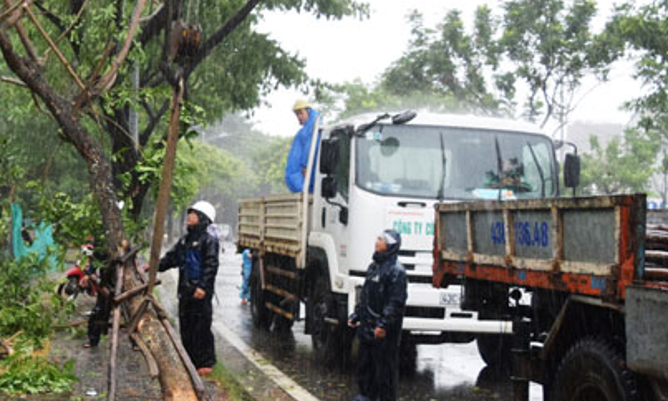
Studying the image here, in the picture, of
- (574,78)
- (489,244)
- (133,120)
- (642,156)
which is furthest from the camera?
(642,156)

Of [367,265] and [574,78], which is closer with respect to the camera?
[367,265]

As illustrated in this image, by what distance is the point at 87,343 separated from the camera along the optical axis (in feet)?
40.1

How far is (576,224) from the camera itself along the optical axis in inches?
239

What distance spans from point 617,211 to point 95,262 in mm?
8178

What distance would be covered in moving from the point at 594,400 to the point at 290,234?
772 cm

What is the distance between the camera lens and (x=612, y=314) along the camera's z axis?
5.85m

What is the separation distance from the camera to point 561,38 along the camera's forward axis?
31.8 metres

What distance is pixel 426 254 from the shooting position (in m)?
11.1

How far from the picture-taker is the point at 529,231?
22.3 ft

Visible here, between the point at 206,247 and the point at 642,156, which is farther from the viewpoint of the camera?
the point at 642,156

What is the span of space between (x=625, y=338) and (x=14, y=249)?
17.6m

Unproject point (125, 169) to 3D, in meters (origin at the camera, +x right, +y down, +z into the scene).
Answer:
(-3.65, -0.54, 17.87)

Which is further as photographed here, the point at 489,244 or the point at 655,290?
the point at 489,244

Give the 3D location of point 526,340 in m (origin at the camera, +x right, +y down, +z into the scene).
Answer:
(1.34, 0.98, 7.35)

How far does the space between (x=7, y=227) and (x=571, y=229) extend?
472 inches

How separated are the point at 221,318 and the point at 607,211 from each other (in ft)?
40.8

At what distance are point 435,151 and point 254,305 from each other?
564 centimetres

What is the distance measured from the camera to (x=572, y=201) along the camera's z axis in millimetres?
6024

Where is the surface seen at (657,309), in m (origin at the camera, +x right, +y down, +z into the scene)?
(1.50, 0.50, 4.91)

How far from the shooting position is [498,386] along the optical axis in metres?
11.2

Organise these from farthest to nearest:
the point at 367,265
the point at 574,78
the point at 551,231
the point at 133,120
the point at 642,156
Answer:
the point at 642,156
the point at 574,78
the point at 133,120
the point at 367,265
the point at 551,231

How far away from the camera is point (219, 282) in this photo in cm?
2776
